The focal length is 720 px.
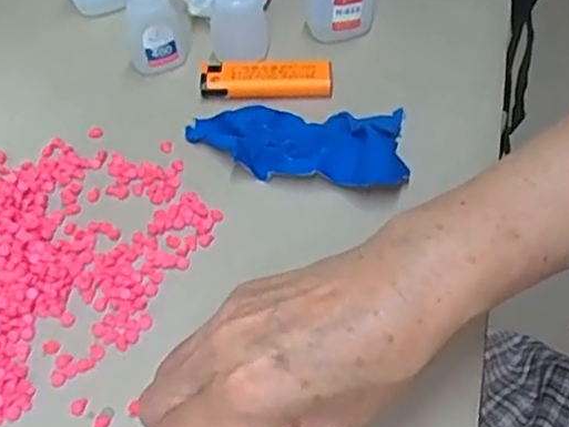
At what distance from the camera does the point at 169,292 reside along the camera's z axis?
0.372 metres

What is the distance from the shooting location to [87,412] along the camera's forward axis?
0.336 meters

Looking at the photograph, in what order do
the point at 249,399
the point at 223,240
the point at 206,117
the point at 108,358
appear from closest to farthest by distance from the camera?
the point at 249,399 → the point at 108,358 → the point at 223,240 → the point at 206,117

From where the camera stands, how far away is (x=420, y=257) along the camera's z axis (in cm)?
28.2

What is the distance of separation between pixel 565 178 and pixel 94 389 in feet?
0.762

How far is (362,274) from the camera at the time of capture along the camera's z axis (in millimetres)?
285

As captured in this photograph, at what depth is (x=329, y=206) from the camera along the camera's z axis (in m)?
0.399

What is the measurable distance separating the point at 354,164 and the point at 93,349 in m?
0.166

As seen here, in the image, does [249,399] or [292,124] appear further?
[292,124]

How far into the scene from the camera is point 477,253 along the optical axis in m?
0.278

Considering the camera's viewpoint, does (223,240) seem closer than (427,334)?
No

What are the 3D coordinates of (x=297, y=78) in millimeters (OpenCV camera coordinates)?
(8, -84, 448)

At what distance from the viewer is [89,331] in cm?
36.0

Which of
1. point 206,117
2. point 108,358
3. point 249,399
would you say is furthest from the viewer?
point 206,117

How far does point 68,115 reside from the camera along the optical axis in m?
0.448

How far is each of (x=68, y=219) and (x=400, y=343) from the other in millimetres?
212

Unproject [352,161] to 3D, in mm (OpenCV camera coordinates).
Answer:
(37, -29, 398)

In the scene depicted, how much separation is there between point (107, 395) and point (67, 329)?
42 millimetres

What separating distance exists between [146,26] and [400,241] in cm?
23.3

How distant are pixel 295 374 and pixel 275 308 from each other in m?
0.029

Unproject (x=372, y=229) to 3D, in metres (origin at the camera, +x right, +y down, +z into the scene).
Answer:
(0.048, 0.008, 0.393)

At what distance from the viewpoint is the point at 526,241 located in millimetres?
286

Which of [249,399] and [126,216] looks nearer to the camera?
[249,399]
